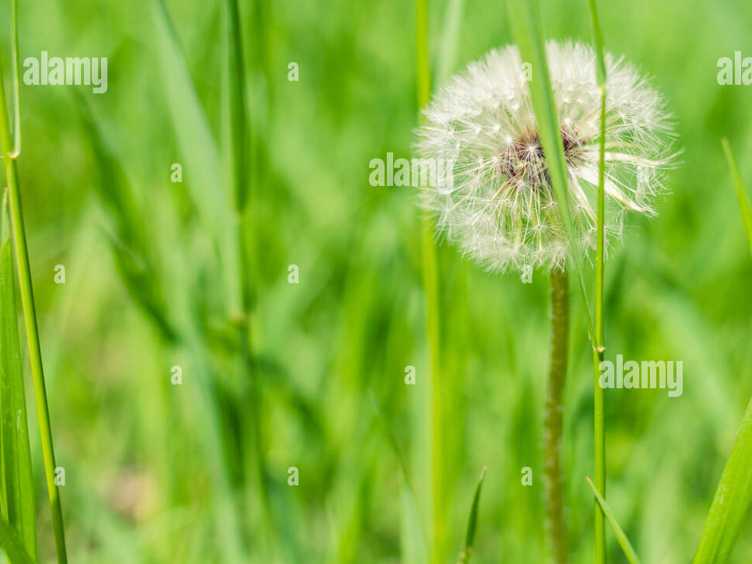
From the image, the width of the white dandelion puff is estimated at 0.046 m.
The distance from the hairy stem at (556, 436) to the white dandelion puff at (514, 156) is 0.051 m.
